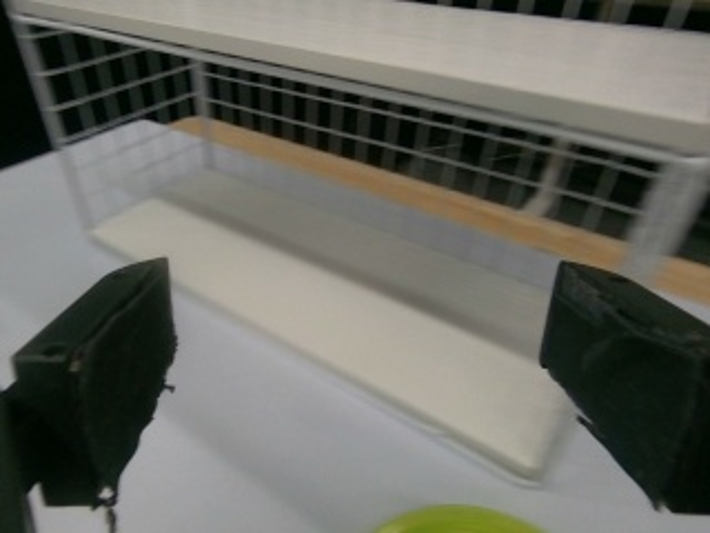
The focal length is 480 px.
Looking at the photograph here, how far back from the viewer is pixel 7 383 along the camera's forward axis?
29.2 cm

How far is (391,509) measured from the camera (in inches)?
9.91

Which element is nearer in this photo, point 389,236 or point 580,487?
point 580,487

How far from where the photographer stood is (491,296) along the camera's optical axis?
0.371 metres

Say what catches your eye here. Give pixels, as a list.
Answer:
- white wire rack (418, 134)

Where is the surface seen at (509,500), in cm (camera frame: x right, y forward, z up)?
(8.0, 26.1, -12.3)

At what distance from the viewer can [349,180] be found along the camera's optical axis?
565 mm

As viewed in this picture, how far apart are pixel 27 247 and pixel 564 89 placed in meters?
0.437

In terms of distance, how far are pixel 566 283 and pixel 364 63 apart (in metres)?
0.139

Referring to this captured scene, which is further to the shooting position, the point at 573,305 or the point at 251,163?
the point at 251,163

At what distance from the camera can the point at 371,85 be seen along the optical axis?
7.94 inches

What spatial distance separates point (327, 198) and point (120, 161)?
26.6cm

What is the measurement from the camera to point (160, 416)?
284mm

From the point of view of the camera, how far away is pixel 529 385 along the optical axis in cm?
30.7

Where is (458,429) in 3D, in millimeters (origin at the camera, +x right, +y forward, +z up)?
(57, 277, -92)

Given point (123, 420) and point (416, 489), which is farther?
point (416, 489)

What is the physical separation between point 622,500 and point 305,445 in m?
0.169

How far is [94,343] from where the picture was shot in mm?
63
